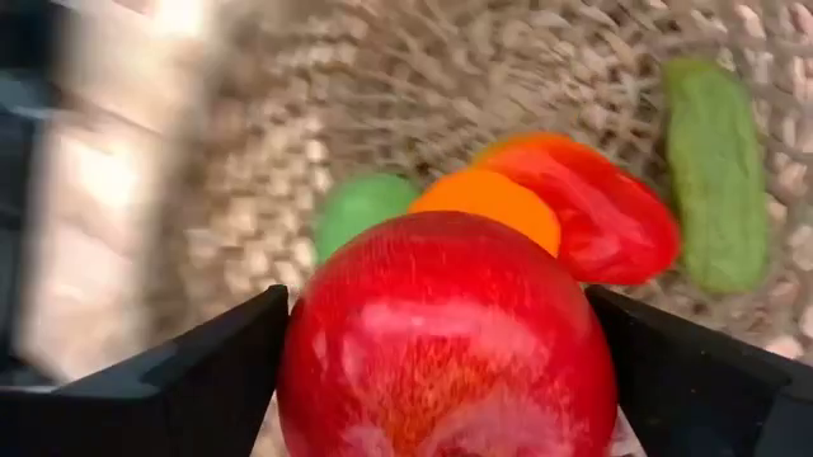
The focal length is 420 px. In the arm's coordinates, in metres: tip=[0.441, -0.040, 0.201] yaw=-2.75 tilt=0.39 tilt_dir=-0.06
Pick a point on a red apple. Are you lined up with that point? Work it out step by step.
Red apple: pixel (449, 342)
Going straight down, the gripper lands at: (443, 300)
Error right in the picture ≈ 0.010 m
Error up in the picture ≈ 0.005 m (measured parallel to the ground, though from here the point appears below the landing spot)
Picture right, in the arm's axes = (cos(yaw), sin(yaw)) = (cos(-2.75), sin(-2.75)) = (-0.924, -0.382)
Picture up, in the arm's axes = (-sin(yaw), cos(yaw)) = (0.382, -0.924)
Move = error right × picture right + error up × picture up = 0.010 × (-0.924, -0.382) + 0.005 × (0.382, -0.924) = (-0.007, -0.008) m
New position = tip + move = (0.441, -0.040) + (-0.007, -0.008) = (0.434, -0.048) m
Distance to move = √((-0.007)² + (-0.008)²) = 0.011 m
Lined up (within 0.02 m)? 0.011 < 0.02, so yes
